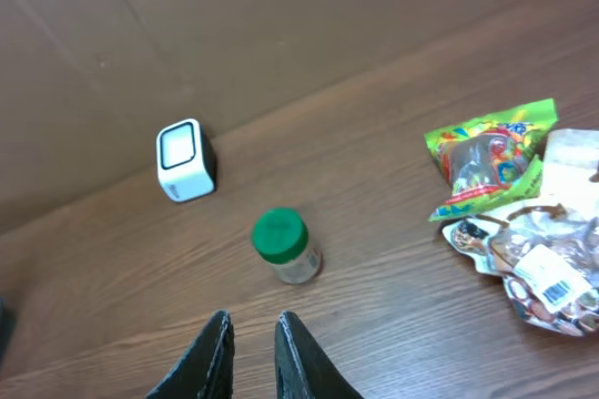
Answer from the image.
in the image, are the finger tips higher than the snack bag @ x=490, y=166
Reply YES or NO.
NO
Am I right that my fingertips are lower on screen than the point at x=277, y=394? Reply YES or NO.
NO
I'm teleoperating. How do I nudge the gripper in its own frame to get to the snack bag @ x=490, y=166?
right by 25.4 cm / down by 5.7 cm / forward by 29.2 cm
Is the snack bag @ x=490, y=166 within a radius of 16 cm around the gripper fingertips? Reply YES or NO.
NO
